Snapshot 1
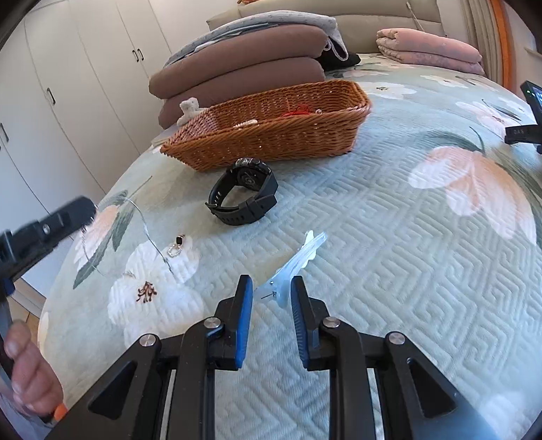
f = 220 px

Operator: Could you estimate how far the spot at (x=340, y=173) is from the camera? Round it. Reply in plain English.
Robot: It's about 23 centimetres away.
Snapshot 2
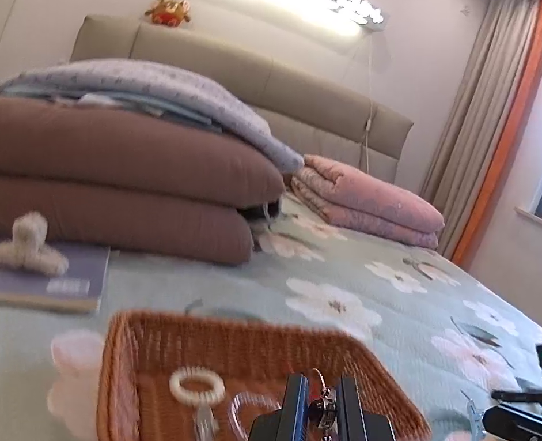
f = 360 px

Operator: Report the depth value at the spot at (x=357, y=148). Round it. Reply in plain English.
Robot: It's 195 centimetres away.
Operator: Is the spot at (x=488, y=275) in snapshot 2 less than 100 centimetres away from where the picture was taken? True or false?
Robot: false
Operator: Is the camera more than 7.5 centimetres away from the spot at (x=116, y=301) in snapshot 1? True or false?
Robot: true
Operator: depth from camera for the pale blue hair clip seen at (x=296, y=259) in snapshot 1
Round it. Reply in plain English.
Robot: It's 14 centimetres away.
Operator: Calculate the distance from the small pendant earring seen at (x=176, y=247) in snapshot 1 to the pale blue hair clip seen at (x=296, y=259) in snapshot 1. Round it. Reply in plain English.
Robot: 14 centimetres
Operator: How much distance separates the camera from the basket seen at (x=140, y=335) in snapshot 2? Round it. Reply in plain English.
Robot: Roughly 33 centimetres from the viewpoint.
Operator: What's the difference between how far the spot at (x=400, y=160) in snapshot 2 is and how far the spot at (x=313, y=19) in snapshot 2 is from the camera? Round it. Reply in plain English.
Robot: Something like 43 centimetres.
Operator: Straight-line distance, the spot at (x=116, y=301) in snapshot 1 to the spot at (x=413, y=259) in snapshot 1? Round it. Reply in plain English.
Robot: Roughly 29 centimetres in a straight line.
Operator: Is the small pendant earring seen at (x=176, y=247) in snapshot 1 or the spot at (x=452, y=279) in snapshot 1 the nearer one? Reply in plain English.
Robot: It's the spot at (x=452, y=279) in snapshot 1.
